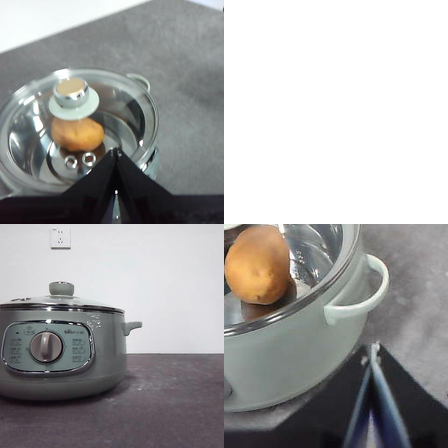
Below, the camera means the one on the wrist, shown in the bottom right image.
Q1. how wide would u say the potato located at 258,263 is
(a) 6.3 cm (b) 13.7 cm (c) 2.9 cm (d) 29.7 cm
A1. a

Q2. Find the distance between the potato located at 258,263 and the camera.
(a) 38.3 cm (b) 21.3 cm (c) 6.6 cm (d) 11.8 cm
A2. a

